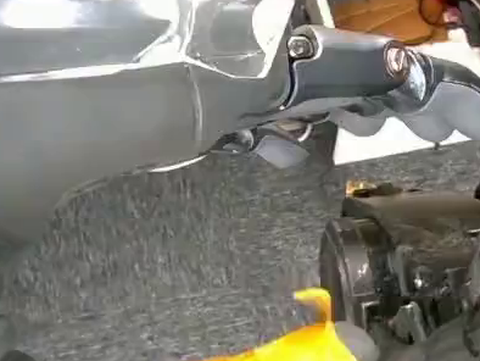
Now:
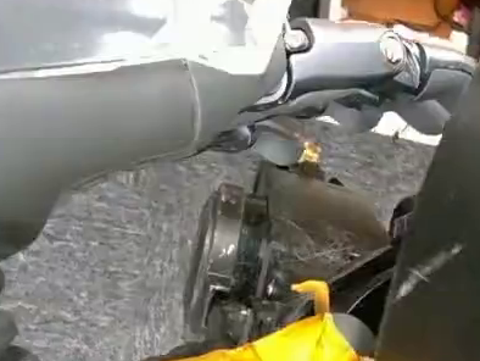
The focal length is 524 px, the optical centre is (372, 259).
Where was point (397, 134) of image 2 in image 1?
[438, 144]
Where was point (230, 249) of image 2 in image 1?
[365, 268]
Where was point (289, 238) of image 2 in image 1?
[411, 238]
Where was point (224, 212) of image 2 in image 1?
[345, 240]
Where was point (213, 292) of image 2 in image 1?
[366, 309]
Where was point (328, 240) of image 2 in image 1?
[445, 228]
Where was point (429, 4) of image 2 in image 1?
[416, 18]
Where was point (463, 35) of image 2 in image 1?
[460, 31]
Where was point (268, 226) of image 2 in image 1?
[387, 238]
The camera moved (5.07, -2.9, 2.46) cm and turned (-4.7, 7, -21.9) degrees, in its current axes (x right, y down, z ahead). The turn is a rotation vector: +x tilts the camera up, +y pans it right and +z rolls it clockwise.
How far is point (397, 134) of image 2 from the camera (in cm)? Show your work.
In image 1: (438, 144)
Lens distortion: small
Corrected for the turn = (438, 144) rotated by (4.7, -7, 21.9) degrees = (422, 122)
Parallax in x = 422 − 397 = 25 px
Pixels from centre = 422 − 372 = 50 px
Depth = (focal length × move right − pixels from centre × move ahead) / parallax = (524 × 5.07 − 50 × 2.46) / 25 = (2656.68 − 123) / 25 = 2533.68 / 25 = 101.3 cm
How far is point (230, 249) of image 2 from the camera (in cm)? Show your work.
In image 1: (365, 268)
Lens distortion: small
Corrected for the turn = (365, 268) rotated by (4.7, -7, 21.9) degrees = (307, 210)
Parallax in x = 307 − 230 = 77 px
Pixels from centre = 307 − 372 = -65 px
Depth = (focal length × move right − pixels from centre × move ahead) / parallax = (524 × 5.07 − (-65) × 2.46) / 77 = (2656.68 − (-159.9)) / 77 = 2816.58 / 77 = 36.6 cm
